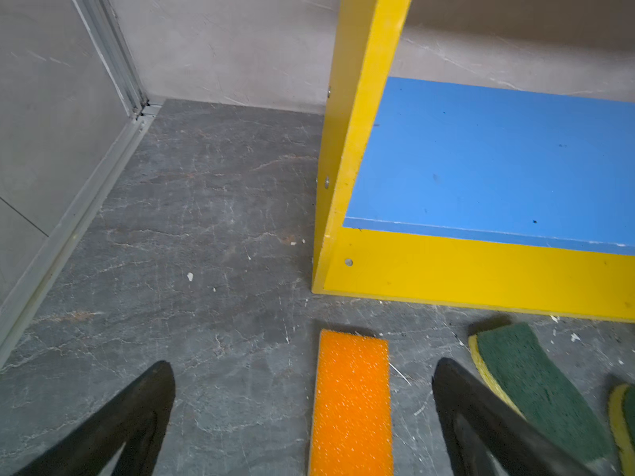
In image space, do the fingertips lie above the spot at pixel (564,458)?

yes

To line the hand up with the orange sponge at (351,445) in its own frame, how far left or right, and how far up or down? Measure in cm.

right 3.9 cm and down 16.7 cm

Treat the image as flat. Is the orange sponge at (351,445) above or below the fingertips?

below

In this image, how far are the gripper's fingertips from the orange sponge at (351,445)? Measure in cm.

18.2 cm

